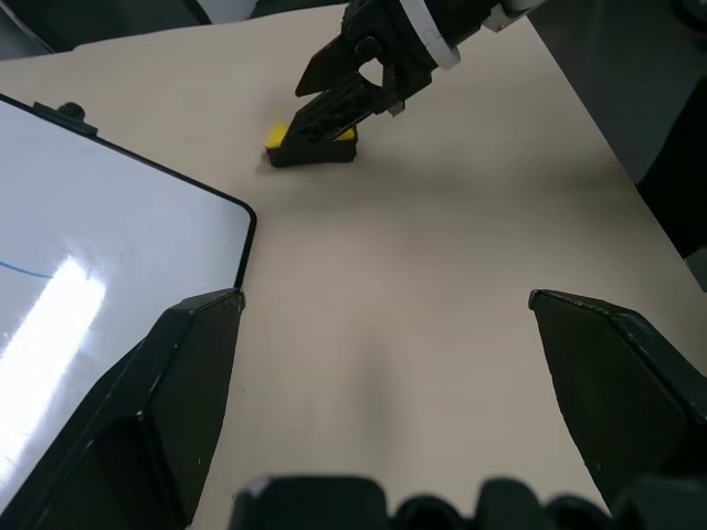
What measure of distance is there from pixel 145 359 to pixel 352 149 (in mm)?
273

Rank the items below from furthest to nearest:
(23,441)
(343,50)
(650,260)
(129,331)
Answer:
(343,50) > (650,260) > (129,331) > (23,441)

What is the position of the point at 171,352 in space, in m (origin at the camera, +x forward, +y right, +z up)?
(0.066, -0.028, -0.013)

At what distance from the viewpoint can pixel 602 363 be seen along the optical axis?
2.96 inches

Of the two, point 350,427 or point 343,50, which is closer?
point 350,427

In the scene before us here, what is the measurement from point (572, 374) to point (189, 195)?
24.6 cm

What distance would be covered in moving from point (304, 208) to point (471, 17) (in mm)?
151

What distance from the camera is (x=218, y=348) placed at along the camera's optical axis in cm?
8.5

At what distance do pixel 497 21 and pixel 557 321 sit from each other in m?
0.229

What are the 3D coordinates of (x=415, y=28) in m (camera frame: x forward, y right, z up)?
(0.241, 0.035, 0.134)

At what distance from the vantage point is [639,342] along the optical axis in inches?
2.69

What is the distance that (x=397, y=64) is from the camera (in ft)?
0.868

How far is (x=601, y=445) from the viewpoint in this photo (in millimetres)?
75

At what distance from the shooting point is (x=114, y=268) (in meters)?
0.217

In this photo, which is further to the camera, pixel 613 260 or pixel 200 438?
pixel 613 260

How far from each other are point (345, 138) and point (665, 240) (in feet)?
0.695

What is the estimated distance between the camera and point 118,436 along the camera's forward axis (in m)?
0.057

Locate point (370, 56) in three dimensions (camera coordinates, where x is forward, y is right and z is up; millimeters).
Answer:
(266, 11, 130)

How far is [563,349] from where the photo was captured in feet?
0.292

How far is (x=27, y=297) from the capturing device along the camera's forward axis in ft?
0.616

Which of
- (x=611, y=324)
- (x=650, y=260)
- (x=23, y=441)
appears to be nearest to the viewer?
(x=611, y=324)

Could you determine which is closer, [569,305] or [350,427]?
[569,305]

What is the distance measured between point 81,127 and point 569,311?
11.02 inches
